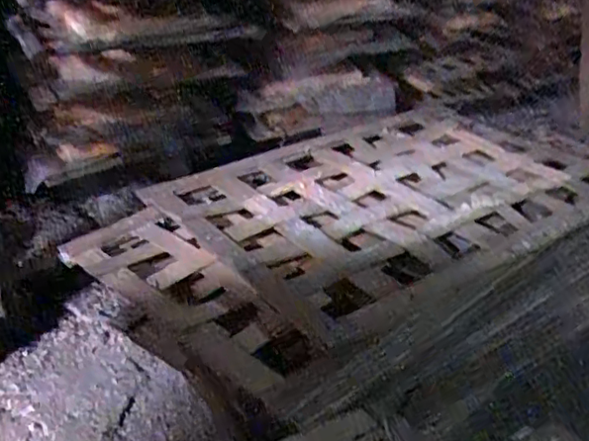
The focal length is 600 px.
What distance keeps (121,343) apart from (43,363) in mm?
99

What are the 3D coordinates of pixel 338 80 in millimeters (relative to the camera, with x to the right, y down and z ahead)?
(81, -261, 1130)

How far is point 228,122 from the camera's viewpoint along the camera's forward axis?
3.559ft

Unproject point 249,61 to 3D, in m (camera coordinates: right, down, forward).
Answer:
(-0.073, -0.260, 0.990)

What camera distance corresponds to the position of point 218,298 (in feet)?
1.931

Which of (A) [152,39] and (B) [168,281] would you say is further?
(A) [152,39]

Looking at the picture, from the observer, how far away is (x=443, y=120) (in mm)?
910

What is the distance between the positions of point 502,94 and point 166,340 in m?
1.114

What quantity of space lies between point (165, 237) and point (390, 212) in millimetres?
253

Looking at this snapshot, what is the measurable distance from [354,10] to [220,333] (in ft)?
2.359

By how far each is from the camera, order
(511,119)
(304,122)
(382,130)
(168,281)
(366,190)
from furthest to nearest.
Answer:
(511,119) > (304,122) > (382,130) > (366,190) > (168,281)

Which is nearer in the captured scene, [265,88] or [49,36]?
[49,36]

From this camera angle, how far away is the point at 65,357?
2.567ft

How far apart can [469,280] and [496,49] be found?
901 mm

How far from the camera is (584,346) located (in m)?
0.716

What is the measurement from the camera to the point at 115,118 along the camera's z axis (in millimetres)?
1007

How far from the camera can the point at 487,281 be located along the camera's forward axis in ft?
2.009

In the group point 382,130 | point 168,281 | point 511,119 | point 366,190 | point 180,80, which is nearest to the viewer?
point 168,281

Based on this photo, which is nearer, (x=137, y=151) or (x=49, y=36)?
(x=49, y=36)

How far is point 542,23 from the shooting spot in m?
1.344

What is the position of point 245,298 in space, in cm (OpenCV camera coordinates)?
(-4.8, 7.5, 58.2)

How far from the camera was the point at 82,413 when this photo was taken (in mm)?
707

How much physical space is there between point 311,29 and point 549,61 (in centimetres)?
67.8
